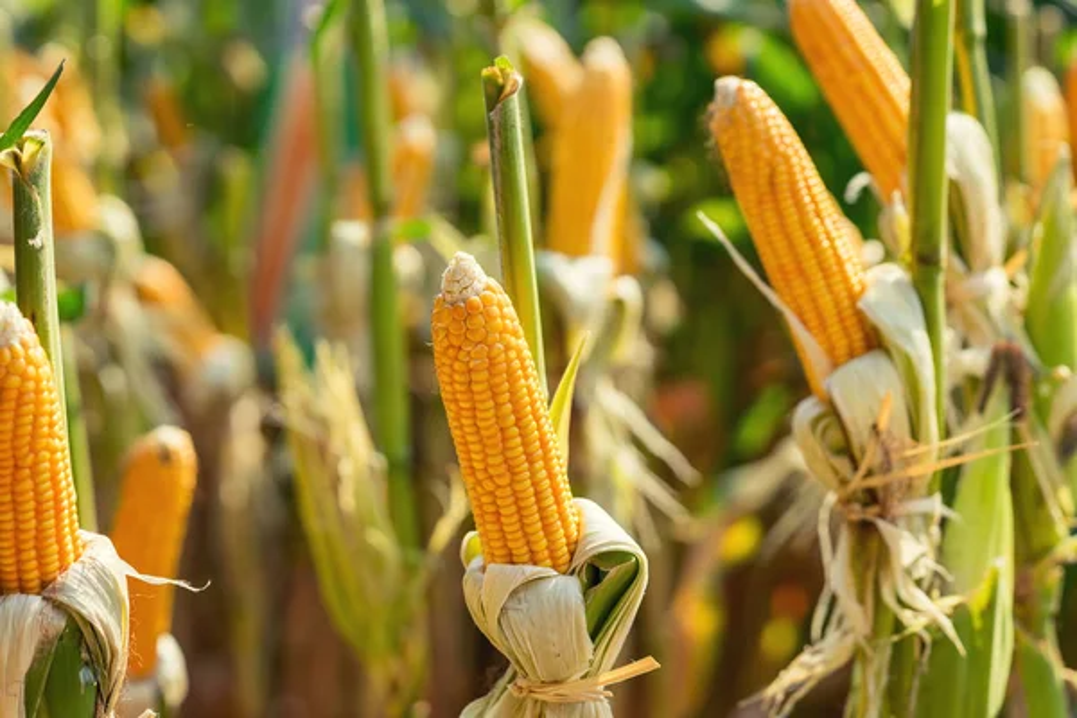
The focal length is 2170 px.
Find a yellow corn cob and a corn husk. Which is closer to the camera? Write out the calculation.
Yellow corn cob: at (790, 221), depth ≈ 117.6 cm
Corn husk: at (358, 526), depth ≈ 153.5 cm
Comparison: 117.6 < 153.5
Answer: yellow corn cob
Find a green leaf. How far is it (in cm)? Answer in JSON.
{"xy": [566, 399], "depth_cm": 110.2}
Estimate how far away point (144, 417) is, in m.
1.879
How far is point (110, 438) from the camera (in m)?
1.847
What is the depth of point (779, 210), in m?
1.177
